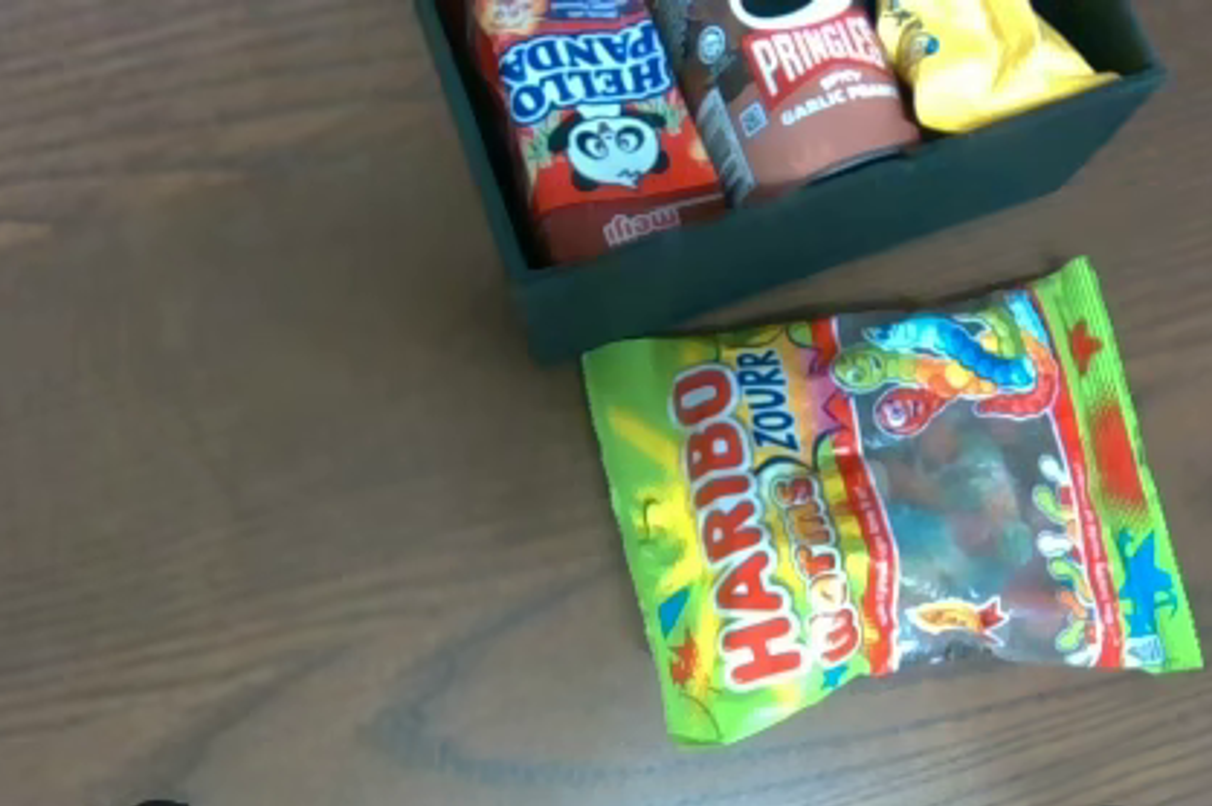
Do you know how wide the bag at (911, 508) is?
11.7 cm

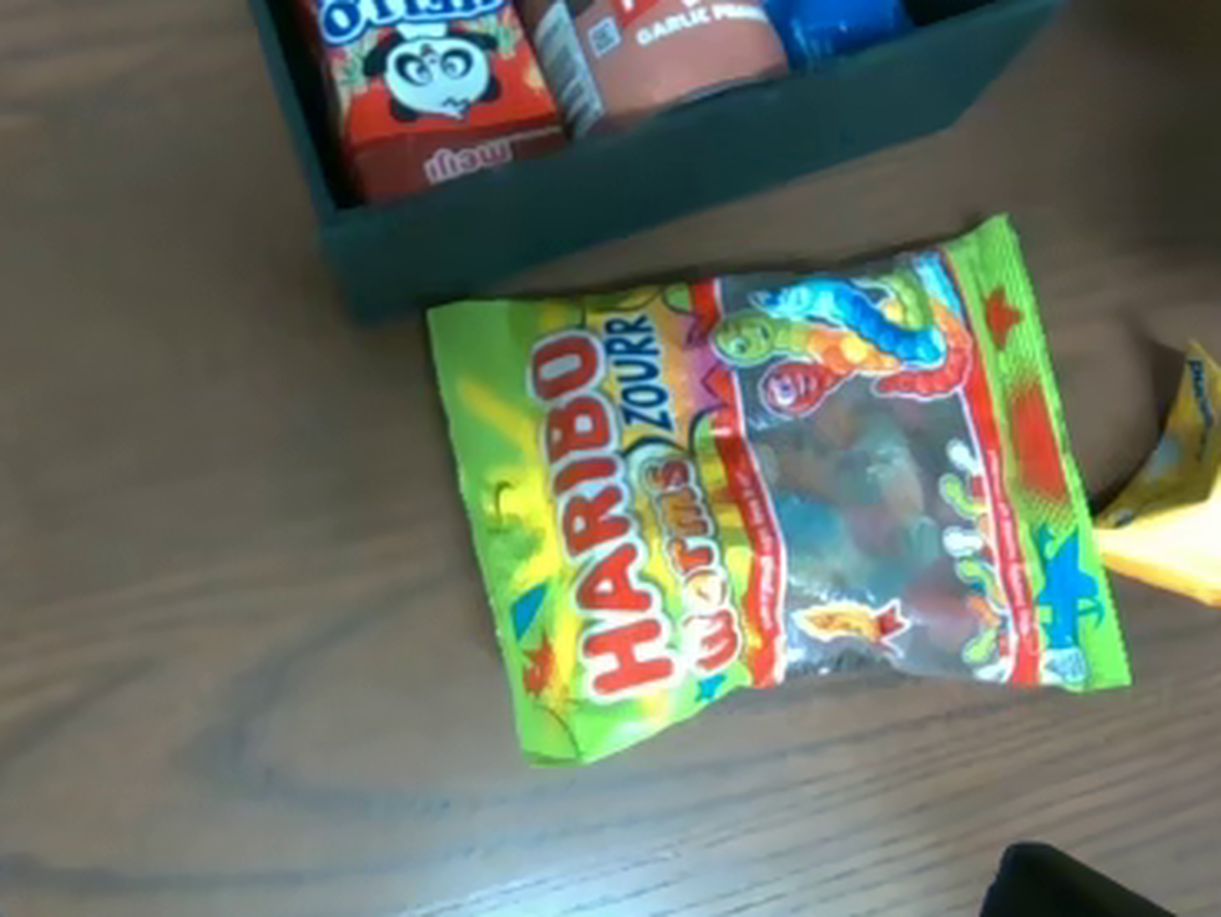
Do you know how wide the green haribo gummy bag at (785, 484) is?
12.0 cm

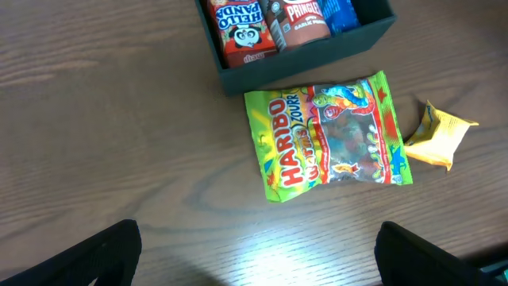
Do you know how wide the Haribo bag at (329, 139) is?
11.9 cm

